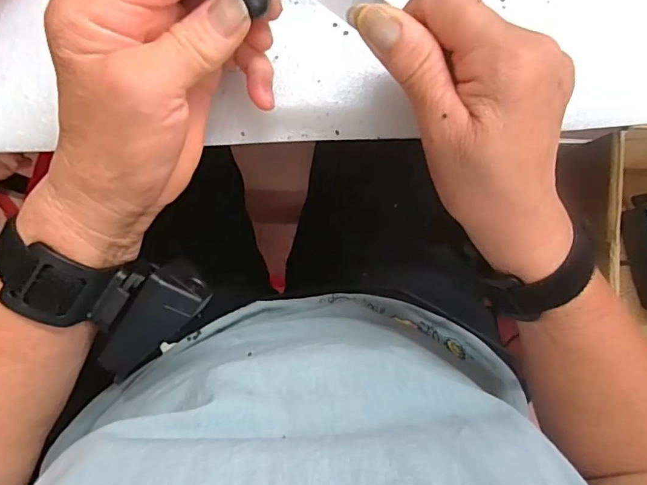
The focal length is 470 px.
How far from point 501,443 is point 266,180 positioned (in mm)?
936

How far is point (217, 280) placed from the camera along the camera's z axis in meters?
0.559

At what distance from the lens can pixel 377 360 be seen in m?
0.288

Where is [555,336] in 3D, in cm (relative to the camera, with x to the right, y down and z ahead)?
(13.0, 5.3, 25.1)

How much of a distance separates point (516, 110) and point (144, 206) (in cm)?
17.9

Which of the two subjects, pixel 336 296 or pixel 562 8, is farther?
pixel 336 296

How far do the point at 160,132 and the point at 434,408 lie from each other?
208 millimetres

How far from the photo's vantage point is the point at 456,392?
0.280 m

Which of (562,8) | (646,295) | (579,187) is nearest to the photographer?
(562,8)

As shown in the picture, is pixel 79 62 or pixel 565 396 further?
pixel 565 396

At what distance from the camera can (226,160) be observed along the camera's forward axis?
58.2cm

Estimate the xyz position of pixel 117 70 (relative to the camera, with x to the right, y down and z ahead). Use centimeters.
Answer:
(-8.1, -6.8, 19.9)

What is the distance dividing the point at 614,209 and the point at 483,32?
0.316 metres

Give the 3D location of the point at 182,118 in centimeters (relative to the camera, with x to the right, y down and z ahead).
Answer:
(-6.2, -5.5, 21.9)

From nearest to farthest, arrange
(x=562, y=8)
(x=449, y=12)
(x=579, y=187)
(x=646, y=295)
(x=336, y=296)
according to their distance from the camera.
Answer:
(x=449, y=12), (x=562, y=8), (x=336, y=296), (x=579, y=187), (x=646, y=295)

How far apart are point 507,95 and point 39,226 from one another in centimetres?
21.8

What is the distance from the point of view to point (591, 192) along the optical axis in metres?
0.445

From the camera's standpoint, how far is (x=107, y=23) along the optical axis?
201 mm

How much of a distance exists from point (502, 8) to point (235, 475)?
281 mm

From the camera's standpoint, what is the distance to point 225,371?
283 mm

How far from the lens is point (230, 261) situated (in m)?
0.577

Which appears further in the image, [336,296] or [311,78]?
[336,296]

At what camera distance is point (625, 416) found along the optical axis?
0.853 feet
